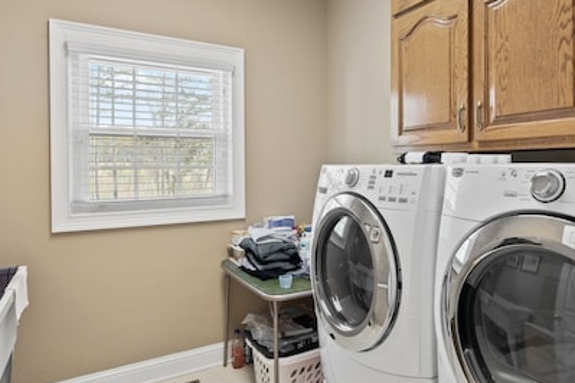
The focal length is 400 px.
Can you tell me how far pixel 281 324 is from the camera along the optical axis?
7.76 feet

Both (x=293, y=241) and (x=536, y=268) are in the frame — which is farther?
(x=293, y=241)

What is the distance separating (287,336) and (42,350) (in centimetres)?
126

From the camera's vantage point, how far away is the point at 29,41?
83.3 inches

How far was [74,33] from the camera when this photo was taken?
7.15 feet

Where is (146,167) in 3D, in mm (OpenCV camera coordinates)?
(-814, -148, 2429)

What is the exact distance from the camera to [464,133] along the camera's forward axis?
1353 mm

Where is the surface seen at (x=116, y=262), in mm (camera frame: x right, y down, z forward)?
(-947, 391, 2382)

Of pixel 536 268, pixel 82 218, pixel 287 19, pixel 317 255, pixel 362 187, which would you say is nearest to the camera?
pixel 536 268

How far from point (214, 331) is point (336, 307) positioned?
1303 mm

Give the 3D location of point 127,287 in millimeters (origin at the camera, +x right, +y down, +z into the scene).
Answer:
(-893, 536, 2414)

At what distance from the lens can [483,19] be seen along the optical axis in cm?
125

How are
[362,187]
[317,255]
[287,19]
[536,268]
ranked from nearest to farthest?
1. [536,268]
2. [362,187]
3. [317,255]
4. [287,19]

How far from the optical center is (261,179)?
272 cm

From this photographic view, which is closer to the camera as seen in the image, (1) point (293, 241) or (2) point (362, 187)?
(2) point (362, 187)

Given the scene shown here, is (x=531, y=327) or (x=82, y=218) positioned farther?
(x=82, y=218)

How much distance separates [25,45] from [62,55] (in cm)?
16

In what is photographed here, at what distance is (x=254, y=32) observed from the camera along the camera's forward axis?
2.62 m

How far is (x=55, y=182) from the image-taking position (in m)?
2.21

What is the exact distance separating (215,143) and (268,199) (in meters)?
0.52

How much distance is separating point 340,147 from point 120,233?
4.81 feet

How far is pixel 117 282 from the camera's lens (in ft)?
7.84

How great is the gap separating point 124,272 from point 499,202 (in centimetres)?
211
